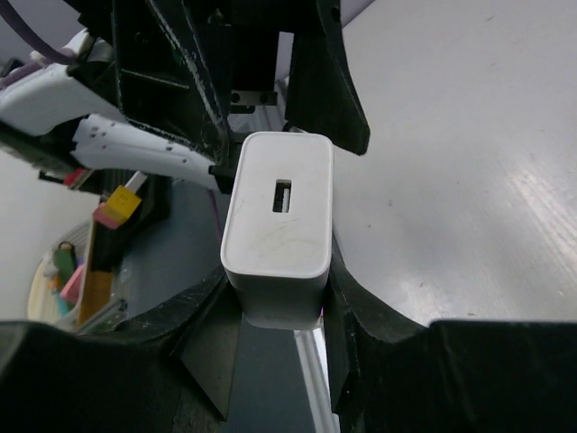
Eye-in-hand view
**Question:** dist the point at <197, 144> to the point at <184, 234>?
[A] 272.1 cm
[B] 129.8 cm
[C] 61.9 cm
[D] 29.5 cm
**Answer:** [C]

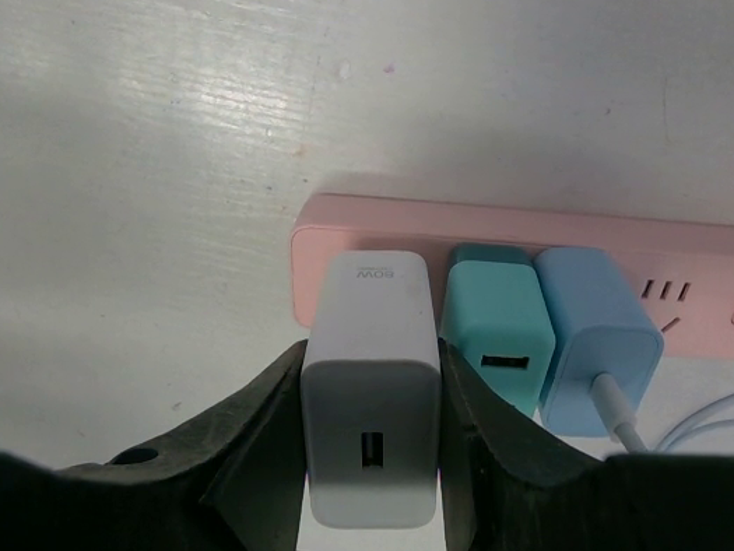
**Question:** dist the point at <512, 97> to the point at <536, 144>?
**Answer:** 1.8 cm

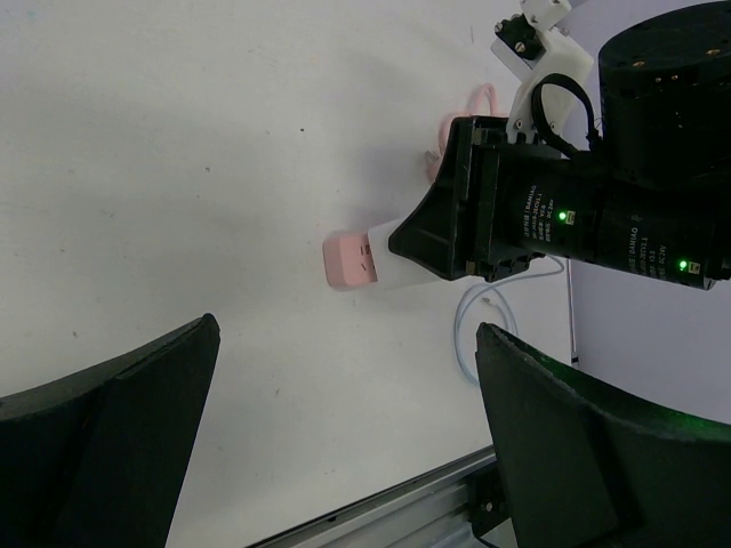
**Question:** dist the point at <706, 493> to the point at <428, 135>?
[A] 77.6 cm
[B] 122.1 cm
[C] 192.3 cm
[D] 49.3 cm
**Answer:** [D]

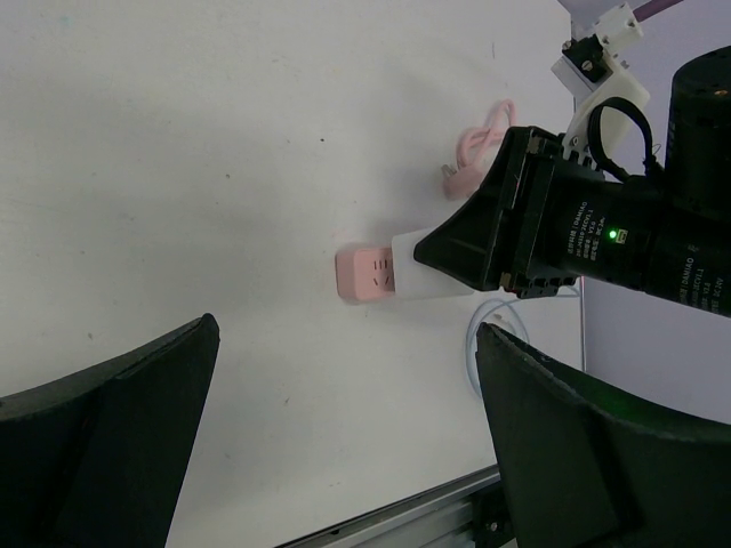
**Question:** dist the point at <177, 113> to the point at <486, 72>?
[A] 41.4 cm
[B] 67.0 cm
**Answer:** [A]

